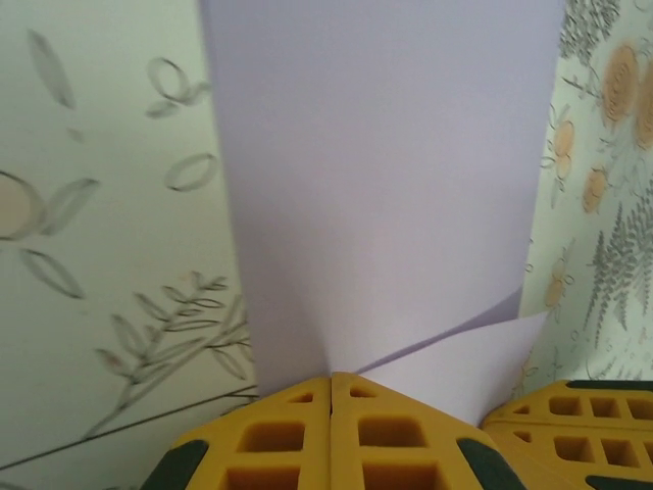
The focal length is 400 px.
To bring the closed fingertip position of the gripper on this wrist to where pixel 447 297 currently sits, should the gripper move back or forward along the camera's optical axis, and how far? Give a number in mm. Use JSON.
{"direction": "forward", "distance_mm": 22}

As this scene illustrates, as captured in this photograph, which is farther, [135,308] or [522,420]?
[522,420]

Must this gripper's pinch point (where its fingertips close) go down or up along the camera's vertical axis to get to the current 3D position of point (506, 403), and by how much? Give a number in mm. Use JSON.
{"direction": "down", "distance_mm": 27}

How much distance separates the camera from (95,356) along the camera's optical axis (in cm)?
6.2

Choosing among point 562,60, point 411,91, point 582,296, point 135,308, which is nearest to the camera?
point 135,308

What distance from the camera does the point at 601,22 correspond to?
132 millimetres

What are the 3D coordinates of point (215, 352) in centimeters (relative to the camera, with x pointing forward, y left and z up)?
(7.5, 2.0, -2.0)

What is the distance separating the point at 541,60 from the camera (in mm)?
116

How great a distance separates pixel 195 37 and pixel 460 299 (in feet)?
0.320

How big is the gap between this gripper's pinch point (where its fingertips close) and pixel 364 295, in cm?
2.4

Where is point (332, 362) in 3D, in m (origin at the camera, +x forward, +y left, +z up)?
(0.094, -0.002, -0.027)

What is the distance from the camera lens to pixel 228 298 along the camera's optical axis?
0.074 meters

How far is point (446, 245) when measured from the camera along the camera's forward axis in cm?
10.9

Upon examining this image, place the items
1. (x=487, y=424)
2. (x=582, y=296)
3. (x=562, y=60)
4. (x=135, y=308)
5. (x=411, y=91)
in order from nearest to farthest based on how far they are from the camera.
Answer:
(x=135, y=308), (x=411, y=91), (x=562, y=60), (x=487, y=424), (x=582, y=296)

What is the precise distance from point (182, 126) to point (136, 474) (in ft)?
0.201

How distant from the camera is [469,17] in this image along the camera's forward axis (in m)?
0.094

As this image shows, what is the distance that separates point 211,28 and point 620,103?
6.47 inches

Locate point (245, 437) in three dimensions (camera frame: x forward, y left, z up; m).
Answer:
(0.069, 0.013, -0.033)

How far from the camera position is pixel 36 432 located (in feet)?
0.197

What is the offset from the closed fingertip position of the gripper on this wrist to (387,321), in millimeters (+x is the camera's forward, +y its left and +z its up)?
(9, -15, 16)

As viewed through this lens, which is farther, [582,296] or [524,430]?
[582,296]

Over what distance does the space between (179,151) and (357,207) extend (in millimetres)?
39

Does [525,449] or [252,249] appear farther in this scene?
[525,449]

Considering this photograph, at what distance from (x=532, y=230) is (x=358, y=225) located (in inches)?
3.12

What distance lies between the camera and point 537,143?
12.5cm

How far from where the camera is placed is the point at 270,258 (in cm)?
7.7
